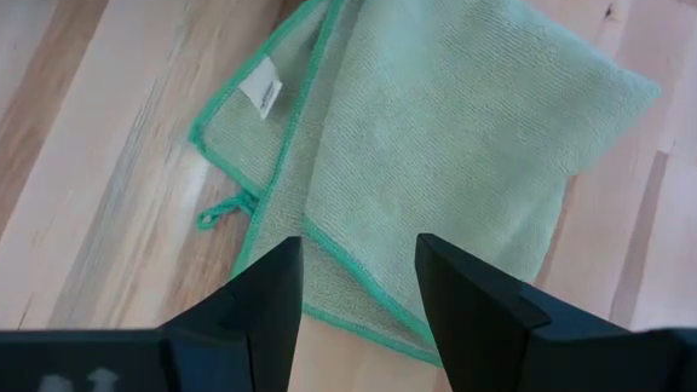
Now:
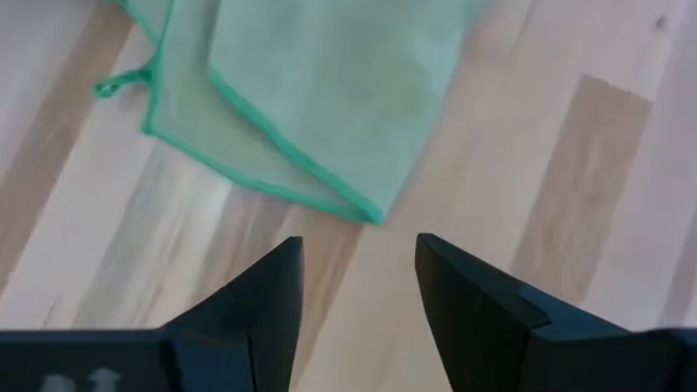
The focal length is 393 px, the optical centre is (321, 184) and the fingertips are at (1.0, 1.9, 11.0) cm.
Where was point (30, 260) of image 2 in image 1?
[4, 258]
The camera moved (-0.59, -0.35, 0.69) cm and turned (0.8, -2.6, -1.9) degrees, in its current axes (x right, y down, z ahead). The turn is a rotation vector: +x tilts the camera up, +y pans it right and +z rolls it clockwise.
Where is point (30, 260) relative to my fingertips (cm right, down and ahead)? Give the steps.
Same point in image 1: (4, 258)
Lens distortion: small
With the camera's turn undone = (4, 258) rotated by (-0.8, 2.6, 1.9) degrees = (29, 251)
Disparity in y = 251 - 260 = -9 px, too small to triangulate
Depth ≈ 22.3 cm
Right of the camera ≈ -16.7 cm
Down from the camera ≈ 4.4 cm
Offset = (right, down, depth) - fingertips = (-16.7, 4.4, 22.3) - (1.0, 1.9, 11.0) = (-17.7, 2.5, 11.3) cm
Between the fingers? no
